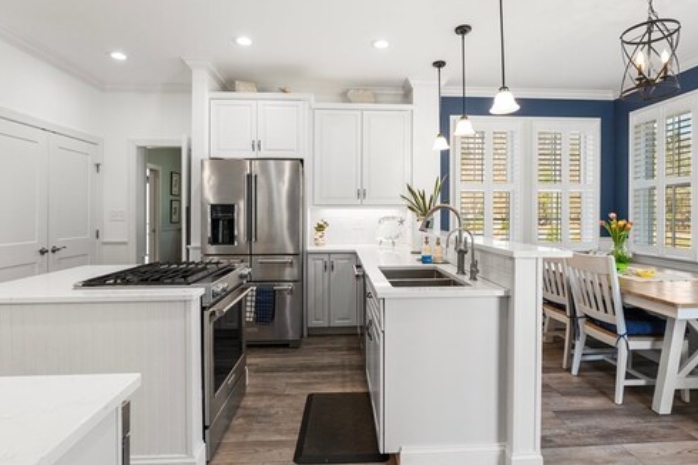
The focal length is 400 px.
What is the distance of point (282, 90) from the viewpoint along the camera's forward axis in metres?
4.26

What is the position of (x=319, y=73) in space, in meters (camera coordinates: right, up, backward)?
(-0.30, 1.68, -4.17)

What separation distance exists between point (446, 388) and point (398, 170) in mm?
2799

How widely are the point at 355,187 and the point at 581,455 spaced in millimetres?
3049

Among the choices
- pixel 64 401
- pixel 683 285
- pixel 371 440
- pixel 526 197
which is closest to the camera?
pixel 64 401

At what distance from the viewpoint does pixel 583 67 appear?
398 centimetres

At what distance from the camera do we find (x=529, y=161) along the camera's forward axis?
472 cm

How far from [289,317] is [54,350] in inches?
85.1

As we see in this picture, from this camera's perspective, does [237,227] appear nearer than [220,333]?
No

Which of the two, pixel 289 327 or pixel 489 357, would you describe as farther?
pixel 289 327

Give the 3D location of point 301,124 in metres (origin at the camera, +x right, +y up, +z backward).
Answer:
(-0.49, 1.12, -4.10)

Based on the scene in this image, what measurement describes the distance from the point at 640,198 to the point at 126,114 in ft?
19.8

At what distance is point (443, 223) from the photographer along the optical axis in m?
4.60

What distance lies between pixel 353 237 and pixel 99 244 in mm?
2902

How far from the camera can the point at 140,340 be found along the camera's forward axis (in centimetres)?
187

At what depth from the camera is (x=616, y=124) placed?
472 centimetres

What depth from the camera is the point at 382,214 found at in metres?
4.67

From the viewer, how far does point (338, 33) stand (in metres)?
3.27

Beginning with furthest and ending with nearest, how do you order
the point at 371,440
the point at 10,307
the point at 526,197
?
the point at 526,197, the point at 371,440, the point at 10,307

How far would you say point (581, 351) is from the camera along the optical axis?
3.04m

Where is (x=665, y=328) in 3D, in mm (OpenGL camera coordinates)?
(2057, -622, -2494)

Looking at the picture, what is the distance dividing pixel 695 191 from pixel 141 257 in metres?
5.95

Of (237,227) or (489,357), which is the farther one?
(237,227)
